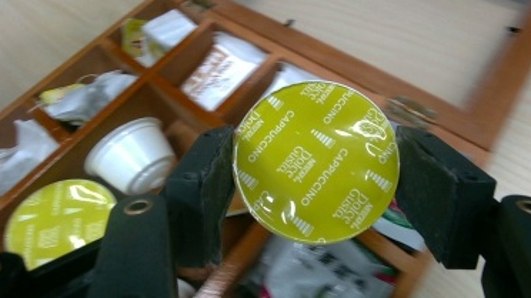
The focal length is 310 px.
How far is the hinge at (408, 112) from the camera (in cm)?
15.5
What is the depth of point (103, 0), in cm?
33.9
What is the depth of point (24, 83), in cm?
29.2
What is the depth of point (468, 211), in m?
0.066
